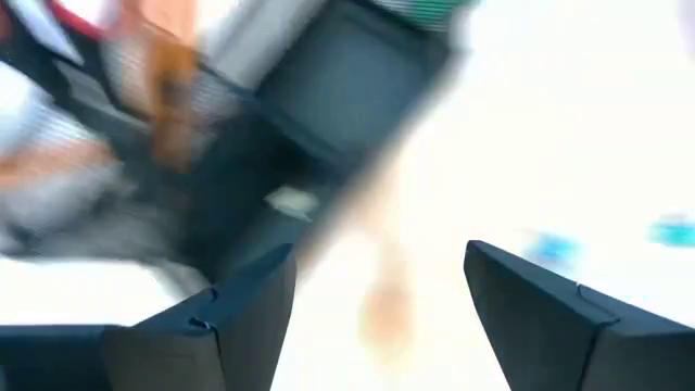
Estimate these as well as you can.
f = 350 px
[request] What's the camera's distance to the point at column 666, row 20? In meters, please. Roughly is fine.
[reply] About 0.18 m.
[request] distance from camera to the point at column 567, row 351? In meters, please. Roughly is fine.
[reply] About 0.06 m.
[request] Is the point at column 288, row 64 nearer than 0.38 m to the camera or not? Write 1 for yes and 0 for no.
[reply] 1
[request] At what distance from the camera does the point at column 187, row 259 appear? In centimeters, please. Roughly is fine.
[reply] About 22 cm.
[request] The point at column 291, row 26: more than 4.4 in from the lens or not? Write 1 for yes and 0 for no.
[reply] 1
